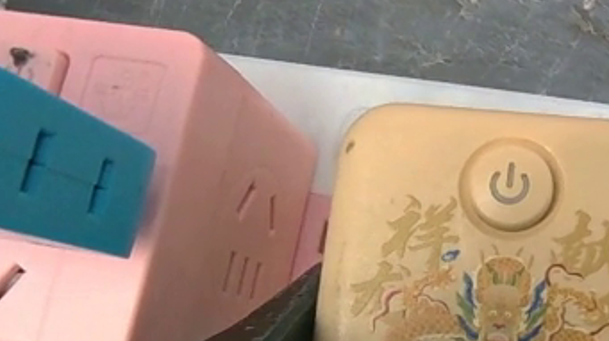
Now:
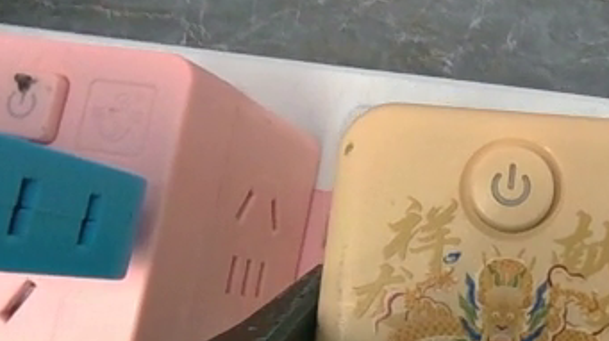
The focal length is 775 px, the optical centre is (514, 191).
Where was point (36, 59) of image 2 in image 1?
moved
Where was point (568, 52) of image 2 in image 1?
out of view
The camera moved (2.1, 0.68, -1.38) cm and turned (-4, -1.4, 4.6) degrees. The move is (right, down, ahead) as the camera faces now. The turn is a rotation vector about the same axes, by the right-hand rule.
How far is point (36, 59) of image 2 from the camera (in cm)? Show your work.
Match in image 1: it moved, so can't triangulate
Depth by eye ≈ 13.5 cm
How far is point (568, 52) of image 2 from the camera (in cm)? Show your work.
Match in image 1: out of view, so can't triangulate
Depth by eye ≈ 22.3 cm
